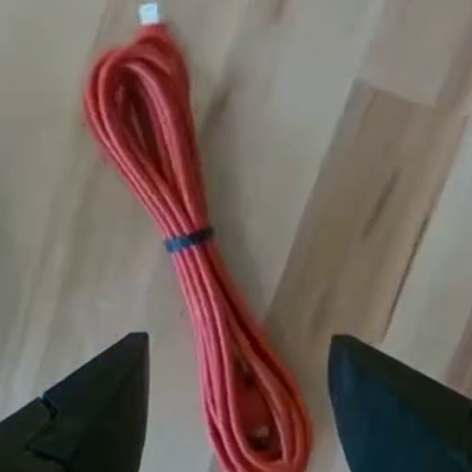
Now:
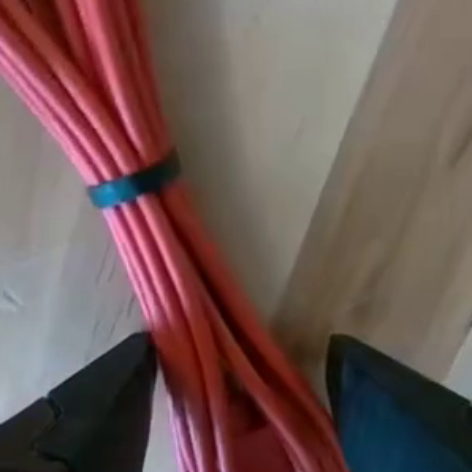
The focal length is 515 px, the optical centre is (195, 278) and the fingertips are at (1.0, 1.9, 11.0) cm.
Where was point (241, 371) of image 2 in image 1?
[244, 349]
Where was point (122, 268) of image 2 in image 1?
[179, 287]
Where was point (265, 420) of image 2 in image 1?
[256, 382]
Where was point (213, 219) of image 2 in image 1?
[226, 266]
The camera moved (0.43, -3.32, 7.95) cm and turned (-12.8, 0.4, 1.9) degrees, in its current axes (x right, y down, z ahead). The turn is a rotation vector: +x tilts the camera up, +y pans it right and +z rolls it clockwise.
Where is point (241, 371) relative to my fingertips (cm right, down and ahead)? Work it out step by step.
Same point in image 1: (244, 349)
Lens distortion: small
Corrected for the turn = (244, 349) rotated by (12.8, -0.4, -1.9) degrees = (241, 232)
Shift in y = 232 − 371 = -139 px
Pixels from centre = 232 − 278 = -46 px
Depth = (focal length × move down − pixels from centre × move ahead) ÷ shift = (515 × (-3.32) − (-46) × 7.95) ÷ (-139) = (-1709.8 − (-365.7)) ÷ (-139) = -1344.1 ÷ (-139) = 9.7 cm
Right of the camera = (x − centre x) × depth ÷ focal length = (241 − 195) × 9.7 ÷ 515 = 0.9 cm
Down from the camera = (y − centre y) × depth ÷ focal length = (371 − 278) × 9.7 ÷ 515 = 1.8 cm
Offset = (right, down, depth) − fingertips = (0.9, 1.8, 9.7) − (1.0, 1.9, 11.0) = (-0.1, -0.1, -1.3) cm
Is that point where the fingertips would close? yes
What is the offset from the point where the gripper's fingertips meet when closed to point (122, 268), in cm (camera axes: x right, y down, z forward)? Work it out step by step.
Same point in image 1: (179, 287)
Lens distortion: small
Corrected for the turn = (179, 287) rotated by (12.8, -0.4, -1.9) degrees = (173, 171)
Shift in y = 171 − 268 = -97 px
Pixels from centre = 171 − 278 = -107 px
Depth = (focal length × move down − pixels from centre × move ahead) ÷ shift = (515 × (-3.32) − (-107) × 7.95) ÷ (-97) = (-1709.8 − (-850.65)) ÷ (-97) = -859.15 ÷ (-97) = 8.9 cm
Right of the camera = (x − centre x) × depth ÷ focal length = (122 − 195) × 8.9 ÷ 515 = -1.3 cm
Down from the camera = (y − centre y) × depth ÷ focal length = (268 − 278) × 8.9 ÷ 515 = -0.2 cm
Offset = (right, down, depth) − fingertips = (-1.3, -0.2, 8.9) − (1.0, 1.9, 11.0) = (-2.3, -2.1, -2.1) cm
Is that point where the fingertips would close? no
